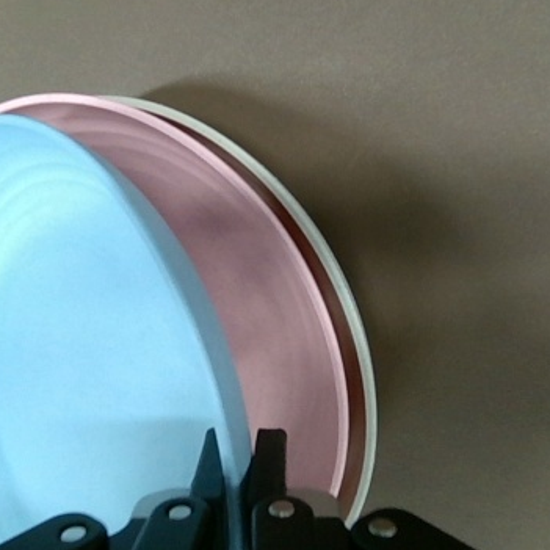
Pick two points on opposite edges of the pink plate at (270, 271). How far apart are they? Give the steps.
True span ≈ 14.8 cm
Edges: (85, 96), (374, 440)
Span in pixels = √((374 − 85)² + (440 − 96)²) = 449 px
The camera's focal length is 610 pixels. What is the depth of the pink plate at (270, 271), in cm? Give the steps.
Depth = focal length × true span ÷ span in pixels = 610 × 14.8 ÷ 449 = 20.1 cm
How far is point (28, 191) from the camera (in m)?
0.198
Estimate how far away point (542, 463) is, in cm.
19.1
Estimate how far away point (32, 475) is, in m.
0.226
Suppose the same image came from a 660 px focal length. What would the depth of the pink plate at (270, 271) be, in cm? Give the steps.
Depth = focal length × true span ÷ span in pixels = 660 × 14.8 ÷ 449 = 21.8 cm
